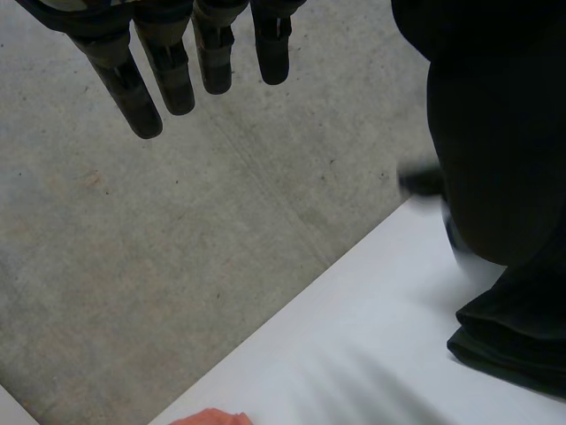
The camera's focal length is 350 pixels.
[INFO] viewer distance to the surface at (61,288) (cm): 60.1
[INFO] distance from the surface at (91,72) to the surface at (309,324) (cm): 57.7
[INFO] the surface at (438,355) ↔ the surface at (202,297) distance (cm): 45.1
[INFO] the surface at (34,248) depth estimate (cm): 59.1
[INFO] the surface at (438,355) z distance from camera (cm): 31.4
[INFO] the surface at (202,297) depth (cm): 65.6
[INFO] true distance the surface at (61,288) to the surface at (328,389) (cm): 49.5
